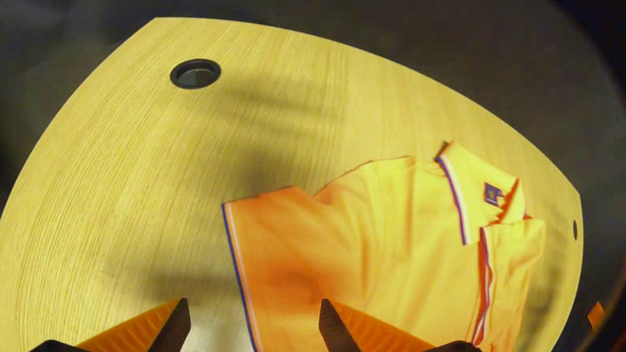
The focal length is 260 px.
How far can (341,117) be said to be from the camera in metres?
0.24

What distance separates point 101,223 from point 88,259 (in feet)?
0.12

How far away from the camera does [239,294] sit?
0.15 metres

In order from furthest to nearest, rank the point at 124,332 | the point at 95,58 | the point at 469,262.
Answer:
the point at 95,58 > the point at 469,262 > the point at 124,332

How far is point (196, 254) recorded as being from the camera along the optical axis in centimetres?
15.7

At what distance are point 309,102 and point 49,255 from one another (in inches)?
11.47

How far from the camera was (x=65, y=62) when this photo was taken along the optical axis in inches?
9.14

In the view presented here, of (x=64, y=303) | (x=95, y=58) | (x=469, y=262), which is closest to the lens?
(x=64, y=303)

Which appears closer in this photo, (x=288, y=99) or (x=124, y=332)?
(x=124, y=332)

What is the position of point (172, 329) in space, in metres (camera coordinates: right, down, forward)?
(-0.066, 0.088, 0.092)

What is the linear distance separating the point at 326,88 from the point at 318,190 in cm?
13.1

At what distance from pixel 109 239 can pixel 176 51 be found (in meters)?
0.25

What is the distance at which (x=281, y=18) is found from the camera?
0.28m

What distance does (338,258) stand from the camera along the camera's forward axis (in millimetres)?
180

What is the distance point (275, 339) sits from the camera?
14.2 cm

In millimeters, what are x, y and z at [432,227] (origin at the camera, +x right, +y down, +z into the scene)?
(111, 49, 211)

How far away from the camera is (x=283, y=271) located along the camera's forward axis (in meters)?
0.17

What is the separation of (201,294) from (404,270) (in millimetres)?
158

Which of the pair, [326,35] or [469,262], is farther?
[326,35]

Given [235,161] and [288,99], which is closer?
[235,161]

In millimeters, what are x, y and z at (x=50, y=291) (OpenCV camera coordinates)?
(-212, 107, 103)

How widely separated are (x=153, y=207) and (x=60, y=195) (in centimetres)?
10.0

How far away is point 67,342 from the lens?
88mm
